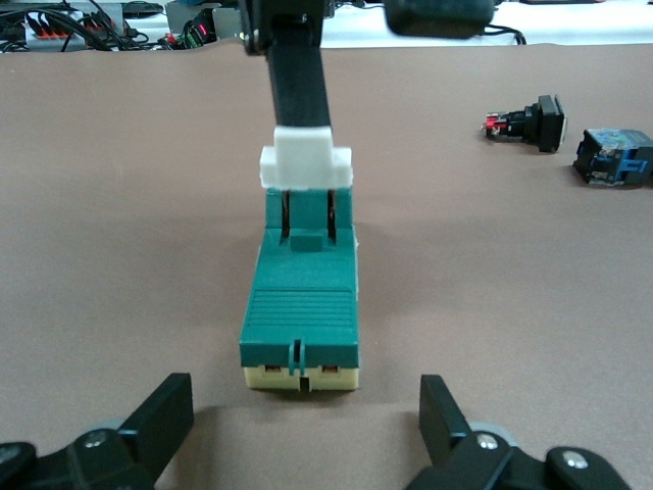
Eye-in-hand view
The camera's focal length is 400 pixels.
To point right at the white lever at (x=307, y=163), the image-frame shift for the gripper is up.
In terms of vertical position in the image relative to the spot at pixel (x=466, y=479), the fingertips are further up.
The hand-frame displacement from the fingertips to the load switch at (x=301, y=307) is 0 centimetres left, 4 centimetres up and 1 centimetre back.
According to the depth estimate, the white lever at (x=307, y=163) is 17 centimetres from the camera.
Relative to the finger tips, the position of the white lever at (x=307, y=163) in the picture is higher.
